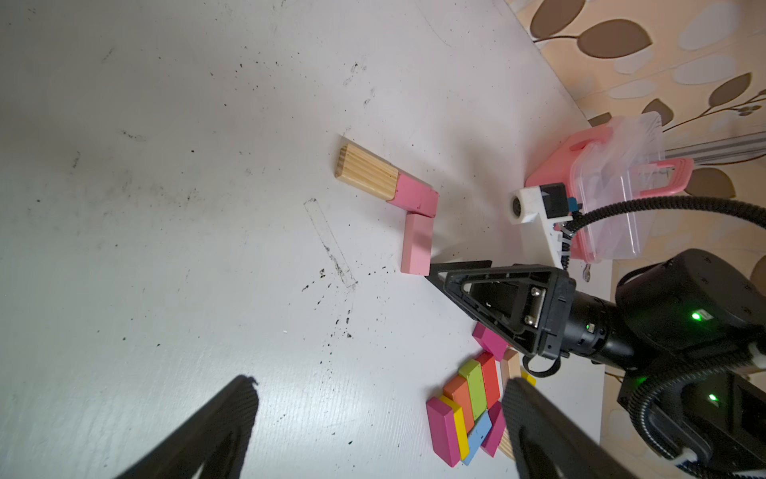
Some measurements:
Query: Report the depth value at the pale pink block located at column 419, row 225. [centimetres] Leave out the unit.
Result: 28.4
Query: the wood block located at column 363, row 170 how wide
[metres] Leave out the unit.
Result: 0.033
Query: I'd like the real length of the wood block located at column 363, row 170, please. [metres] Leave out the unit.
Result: 0.061
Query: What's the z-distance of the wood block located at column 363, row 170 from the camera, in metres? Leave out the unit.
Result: 0.245
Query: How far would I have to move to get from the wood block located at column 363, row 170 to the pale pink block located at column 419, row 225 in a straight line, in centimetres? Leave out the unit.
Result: 8.2
